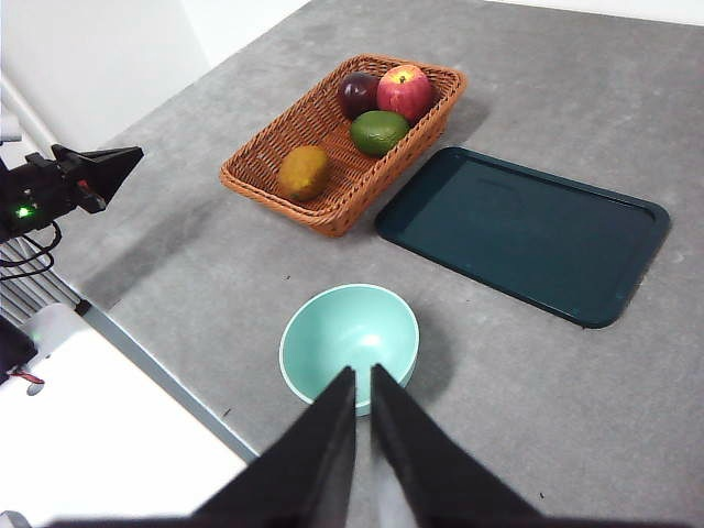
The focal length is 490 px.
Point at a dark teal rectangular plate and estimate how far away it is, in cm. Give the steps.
Location: (523, 231)
Endpoints: (413, 176), (643, 276)
Apparent size = √((643 - 413)² + (276 - 176)²) = 251 px
Actual size ≈ 26.9 cm
Depth = focal length × actual size / apparent size = 490 × 26.9 / 251 = 52.5 cm
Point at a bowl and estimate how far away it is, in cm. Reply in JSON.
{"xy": [350, 340], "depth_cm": 46.5}
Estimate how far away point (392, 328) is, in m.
0.446
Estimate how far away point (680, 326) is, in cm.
41.7
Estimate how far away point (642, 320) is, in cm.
42.7
